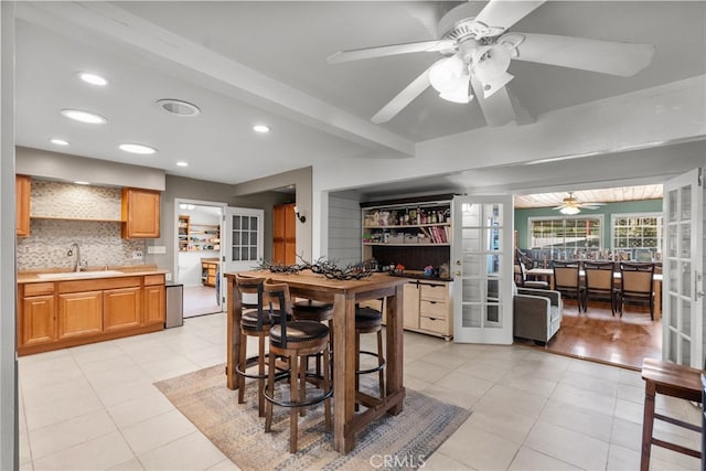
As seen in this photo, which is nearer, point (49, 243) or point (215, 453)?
point (215, 453)

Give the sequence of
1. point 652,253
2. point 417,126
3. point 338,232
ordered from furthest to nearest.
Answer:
point 652,253, point 338,232, point 417,126

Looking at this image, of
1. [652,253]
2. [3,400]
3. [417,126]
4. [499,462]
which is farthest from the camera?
[652,253]

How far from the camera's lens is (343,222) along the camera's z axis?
16.9ft

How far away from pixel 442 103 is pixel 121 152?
3.89 metres

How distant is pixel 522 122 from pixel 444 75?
1633mm

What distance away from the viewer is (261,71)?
85.7 inches

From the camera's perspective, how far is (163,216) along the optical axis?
208 inches

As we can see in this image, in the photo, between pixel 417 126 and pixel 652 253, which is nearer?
pixel 417 126

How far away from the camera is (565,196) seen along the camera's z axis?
7973mm

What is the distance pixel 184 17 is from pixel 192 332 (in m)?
4.20

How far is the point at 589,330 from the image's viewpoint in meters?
4.95

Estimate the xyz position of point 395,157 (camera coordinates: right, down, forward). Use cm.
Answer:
(49, -91, 380)

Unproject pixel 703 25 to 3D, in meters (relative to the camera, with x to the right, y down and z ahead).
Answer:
(1.81, -1.08, 1.70)

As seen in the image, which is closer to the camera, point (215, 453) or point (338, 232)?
point (215, 453)

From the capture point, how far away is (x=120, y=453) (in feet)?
6.64

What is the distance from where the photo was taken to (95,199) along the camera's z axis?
15.4 ft

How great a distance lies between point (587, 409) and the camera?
8.48ft

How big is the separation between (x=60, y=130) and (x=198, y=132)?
137 cm

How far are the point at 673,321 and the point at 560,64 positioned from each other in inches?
129

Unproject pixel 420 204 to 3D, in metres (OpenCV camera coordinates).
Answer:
(1.04, -0.47, 5.02)

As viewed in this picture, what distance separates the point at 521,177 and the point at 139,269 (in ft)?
18.0

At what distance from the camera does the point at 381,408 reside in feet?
7.59
